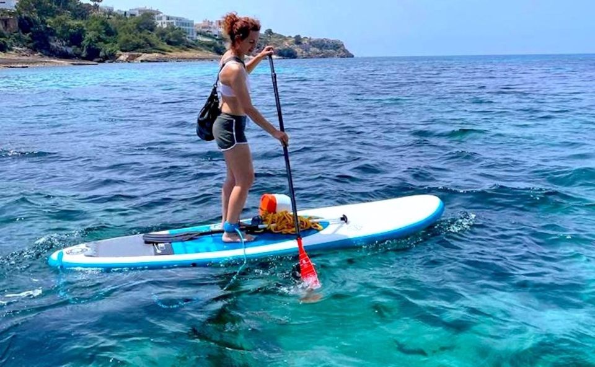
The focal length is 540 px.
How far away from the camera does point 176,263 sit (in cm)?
616

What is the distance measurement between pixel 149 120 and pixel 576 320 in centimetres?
1636

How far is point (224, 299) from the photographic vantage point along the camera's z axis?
17.8 ft

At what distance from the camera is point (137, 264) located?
6.09 metres

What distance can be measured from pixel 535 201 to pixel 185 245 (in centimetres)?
557

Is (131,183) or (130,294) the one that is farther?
(131,183)

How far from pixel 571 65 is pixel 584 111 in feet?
183

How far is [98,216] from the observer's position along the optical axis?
26.4ft

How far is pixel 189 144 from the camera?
14047 mm

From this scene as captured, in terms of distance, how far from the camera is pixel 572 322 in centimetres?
498

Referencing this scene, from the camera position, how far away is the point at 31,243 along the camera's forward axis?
6.84m

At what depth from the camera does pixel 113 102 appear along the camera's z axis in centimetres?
2592

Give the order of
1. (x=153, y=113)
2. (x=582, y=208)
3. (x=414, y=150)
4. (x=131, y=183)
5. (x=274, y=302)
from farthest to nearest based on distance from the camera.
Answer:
1. (x=153, y=113)
2. (x=414, y=150)
3. (x=131, y=183)
4. (x=582, y=208)
5. (x=274, y=302)

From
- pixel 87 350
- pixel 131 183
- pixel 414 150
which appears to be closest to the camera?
pixel 87 350

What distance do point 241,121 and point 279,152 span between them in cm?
710

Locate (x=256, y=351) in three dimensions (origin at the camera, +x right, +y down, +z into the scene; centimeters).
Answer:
(-34, 139, 448)

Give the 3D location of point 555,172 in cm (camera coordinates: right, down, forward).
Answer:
(486, -20, 1023)

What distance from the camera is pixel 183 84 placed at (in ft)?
130

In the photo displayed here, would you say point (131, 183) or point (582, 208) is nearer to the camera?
point (582, 208)

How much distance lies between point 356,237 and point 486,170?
194 inches

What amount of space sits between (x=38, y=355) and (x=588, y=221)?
7.08 m

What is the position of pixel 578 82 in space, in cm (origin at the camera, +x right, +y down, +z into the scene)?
(1829, -659, 3528)

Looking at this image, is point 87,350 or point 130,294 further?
point 130,294
